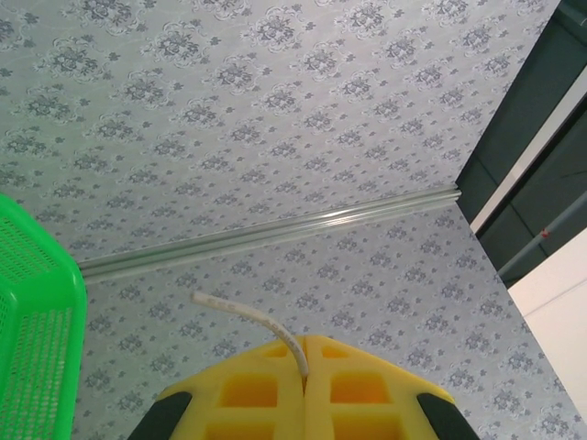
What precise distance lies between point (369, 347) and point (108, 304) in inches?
23.03

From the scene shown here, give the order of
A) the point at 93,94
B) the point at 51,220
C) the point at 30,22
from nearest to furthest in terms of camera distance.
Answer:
the point at 30,22 → the point at 93,94 → the point at 51,220

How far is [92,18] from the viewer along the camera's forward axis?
41.4 centimetres

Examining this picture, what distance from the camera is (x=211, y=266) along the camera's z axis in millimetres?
854

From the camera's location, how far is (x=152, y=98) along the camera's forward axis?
519mm

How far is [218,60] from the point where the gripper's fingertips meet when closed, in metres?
0.489

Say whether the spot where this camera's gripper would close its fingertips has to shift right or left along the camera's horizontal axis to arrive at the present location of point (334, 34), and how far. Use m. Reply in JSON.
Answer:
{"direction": "right", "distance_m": 0.050}

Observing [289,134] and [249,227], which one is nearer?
[289,134]

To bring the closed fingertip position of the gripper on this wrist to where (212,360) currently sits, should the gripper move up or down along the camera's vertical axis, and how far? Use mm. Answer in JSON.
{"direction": "down", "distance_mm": 256}

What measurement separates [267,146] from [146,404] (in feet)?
1.820

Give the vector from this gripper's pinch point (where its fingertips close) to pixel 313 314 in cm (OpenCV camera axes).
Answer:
(3.2, 17.3, 70.0)

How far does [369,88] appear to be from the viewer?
1.976ft

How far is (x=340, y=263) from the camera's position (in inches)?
33.72

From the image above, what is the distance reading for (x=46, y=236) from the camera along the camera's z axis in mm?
530

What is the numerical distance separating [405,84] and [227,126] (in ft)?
1.023

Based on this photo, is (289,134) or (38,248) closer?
(38,248)

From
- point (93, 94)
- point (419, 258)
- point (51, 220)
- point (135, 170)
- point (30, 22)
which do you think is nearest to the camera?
point (30, 22)

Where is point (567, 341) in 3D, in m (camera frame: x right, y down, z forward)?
(1.707, 0.767, 2.255)

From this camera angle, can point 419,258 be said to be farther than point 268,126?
Yes

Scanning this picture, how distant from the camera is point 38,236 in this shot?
51.7 cm

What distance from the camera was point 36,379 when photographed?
51.2 cm

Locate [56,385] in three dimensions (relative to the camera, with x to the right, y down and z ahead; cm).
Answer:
(-34.7, 23.7, 51.1)

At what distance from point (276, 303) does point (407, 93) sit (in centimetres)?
50.7

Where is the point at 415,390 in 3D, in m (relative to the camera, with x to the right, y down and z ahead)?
(0.021, 0.031, 0.065)

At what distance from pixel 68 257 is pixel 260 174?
364mm

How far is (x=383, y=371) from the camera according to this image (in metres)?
0.071

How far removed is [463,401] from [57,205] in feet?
2.809
